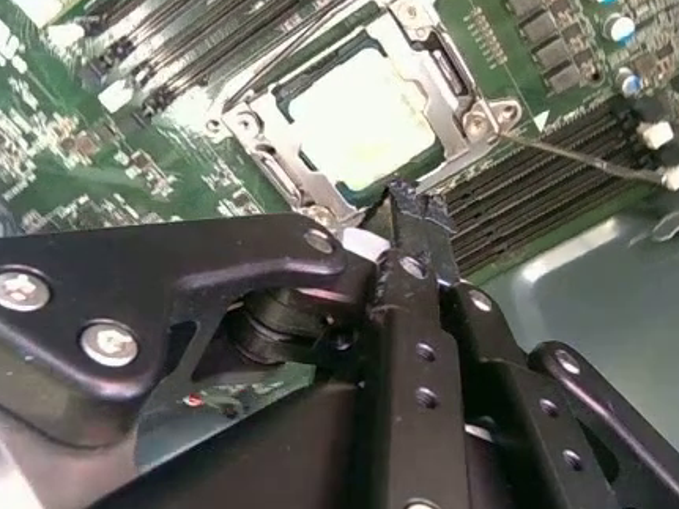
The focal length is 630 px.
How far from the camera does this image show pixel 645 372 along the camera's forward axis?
0.195m

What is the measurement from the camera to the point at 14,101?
0.230 meters

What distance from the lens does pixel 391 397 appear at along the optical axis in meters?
0.078

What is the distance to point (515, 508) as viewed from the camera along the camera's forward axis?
0.079m

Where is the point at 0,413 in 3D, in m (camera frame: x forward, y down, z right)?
(0.069, 0.017, -0.037)

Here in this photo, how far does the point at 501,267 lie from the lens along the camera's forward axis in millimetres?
263

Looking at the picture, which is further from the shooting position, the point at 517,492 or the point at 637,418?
the point at 637,418

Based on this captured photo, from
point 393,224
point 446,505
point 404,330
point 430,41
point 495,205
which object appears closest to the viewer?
point 446,505

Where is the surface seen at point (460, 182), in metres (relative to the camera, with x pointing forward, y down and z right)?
(0.243, -0.028, 0.048)

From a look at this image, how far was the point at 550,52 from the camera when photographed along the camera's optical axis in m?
0.211

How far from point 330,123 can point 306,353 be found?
0.427ft

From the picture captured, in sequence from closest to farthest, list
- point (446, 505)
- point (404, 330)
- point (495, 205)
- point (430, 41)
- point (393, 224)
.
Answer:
point (446, 505) → point (404, 330) → point (393, 224) → point (430, 41) → point (495, 205)

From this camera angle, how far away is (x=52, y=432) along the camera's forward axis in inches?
2.67

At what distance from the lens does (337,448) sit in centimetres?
7.7

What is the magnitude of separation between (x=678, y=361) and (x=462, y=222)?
0.095 metres

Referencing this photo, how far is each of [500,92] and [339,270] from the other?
14.2cm

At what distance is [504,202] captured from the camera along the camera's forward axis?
24.6cm

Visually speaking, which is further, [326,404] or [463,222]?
[463,222]

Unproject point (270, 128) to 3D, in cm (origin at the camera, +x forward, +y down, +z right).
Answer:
(22.6, -4.5, -2.5)

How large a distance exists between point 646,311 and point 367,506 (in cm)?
18.2

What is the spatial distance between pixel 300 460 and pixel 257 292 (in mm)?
38

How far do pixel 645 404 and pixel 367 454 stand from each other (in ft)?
0.487
